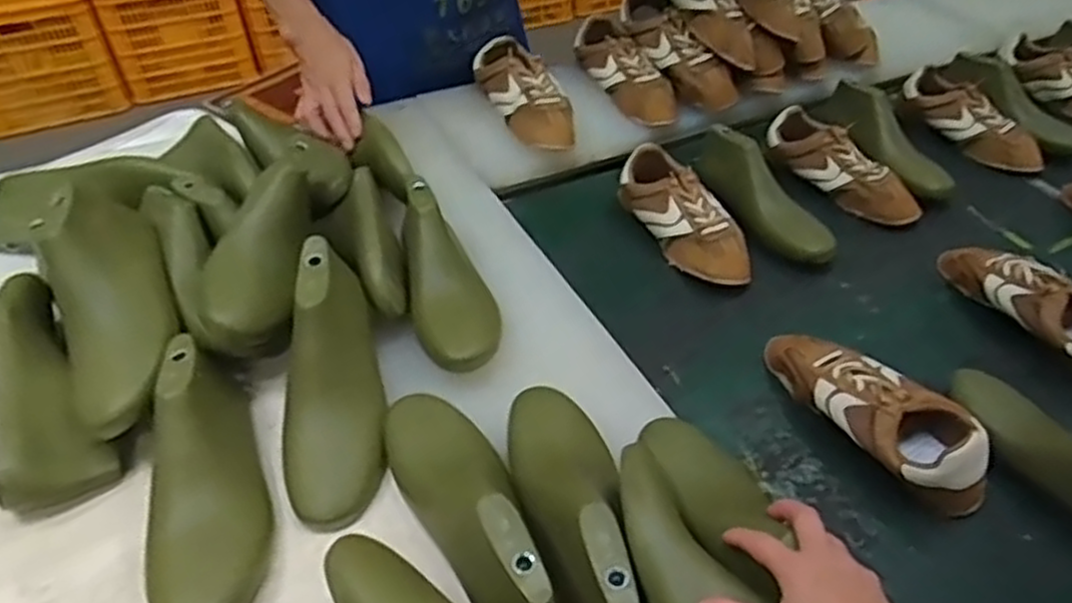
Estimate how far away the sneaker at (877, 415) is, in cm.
77.1
